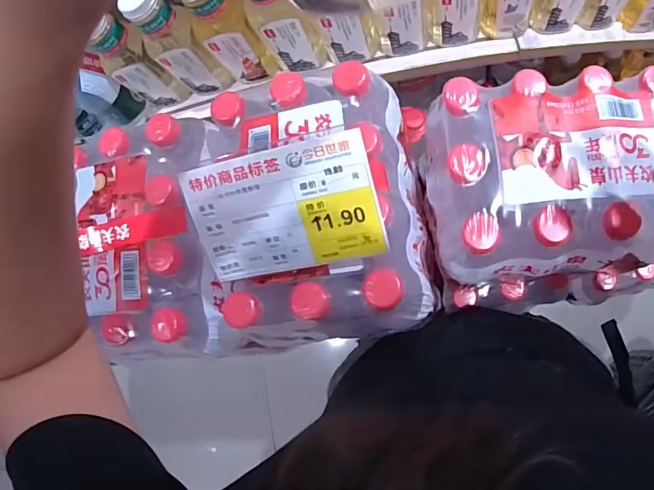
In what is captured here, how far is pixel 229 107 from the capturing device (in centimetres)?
43.9

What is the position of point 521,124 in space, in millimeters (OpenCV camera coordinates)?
(158, -99, 379)

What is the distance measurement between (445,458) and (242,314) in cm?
22.2

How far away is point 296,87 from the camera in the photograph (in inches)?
16.74

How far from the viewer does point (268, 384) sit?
1514mm

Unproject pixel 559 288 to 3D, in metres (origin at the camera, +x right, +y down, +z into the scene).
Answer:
(0.313, 0.058, 0.623)

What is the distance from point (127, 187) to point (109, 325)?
0.431 feet

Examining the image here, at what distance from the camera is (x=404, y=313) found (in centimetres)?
42.8

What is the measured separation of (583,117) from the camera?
14.53 inches

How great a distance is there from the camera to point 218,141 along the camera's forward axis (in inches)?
18.88

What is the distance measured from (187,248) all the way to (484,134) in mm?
277

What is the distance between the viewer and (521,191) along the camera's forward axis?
37.5cm

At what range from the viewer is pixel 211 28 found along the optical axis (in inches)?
18.75

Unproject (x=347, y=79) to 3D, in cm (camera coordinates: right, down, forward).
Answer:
(1.7, -14.2, 41.4)

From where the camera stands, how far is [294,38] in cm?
50.9
